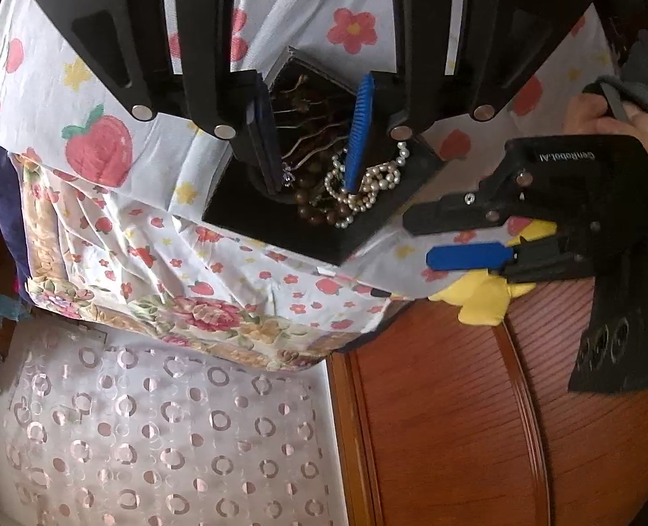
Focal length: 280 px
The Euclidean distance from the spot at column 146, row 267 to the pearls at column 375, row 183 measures 0.70m.
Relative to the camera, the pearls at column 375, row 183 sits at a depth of 0.21m.
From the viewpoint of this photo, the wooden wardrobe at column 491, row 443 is 0.59m away.
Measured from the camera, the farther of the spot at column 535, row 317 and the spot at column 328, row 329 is the spot at column 328, row 329.
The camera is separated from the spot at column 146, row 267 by 0.65m.
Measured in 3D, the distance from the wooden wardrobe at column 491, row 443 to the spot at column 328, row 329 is 0.72m.
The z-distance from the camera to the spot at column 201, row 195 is 0.23m.
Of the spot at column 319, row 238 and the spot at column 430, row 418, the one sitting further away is the spot at column 430, row 418.
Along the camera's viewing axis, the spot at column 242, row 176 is 0.20m out.
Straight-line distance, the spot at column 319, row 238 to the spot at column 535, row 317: 0.78m.
